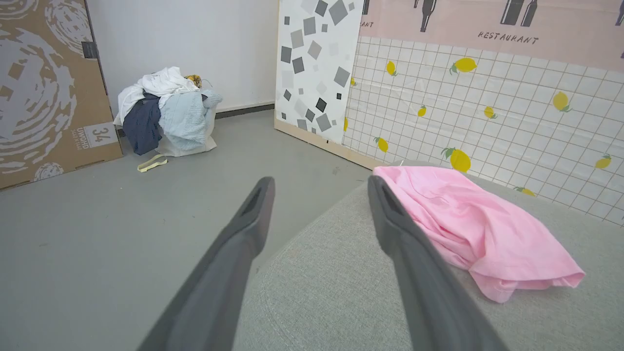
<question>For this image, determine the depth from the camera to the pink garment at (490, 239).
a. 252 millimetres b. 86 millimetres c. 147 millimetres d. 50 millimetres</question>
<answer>a. 252 millimetres</answer>
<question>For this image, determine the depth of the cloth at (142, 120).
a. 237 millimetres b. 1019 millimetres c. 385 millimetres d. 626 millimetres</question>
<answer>b. 1019 millimetres</answer>
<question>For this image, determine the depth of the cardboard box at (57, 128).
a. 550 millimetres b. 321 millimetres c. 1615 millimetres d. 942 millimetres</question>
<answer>d. 942 millimetres</answer>
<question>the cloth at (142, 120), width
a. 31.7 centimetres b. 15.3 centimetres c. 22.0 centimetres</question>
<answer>b. 15.3 centimetres</answer>
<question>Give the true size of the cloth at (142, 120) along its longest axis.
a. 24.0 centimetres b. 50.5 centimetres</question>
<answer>a. 24.0 centimetres</answer>
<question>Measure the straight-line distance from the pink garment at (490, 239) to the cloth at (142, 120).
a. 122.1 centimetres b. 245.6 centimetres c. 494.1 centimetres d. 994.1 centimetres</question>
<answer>a. 122.1 centimetres</answer>
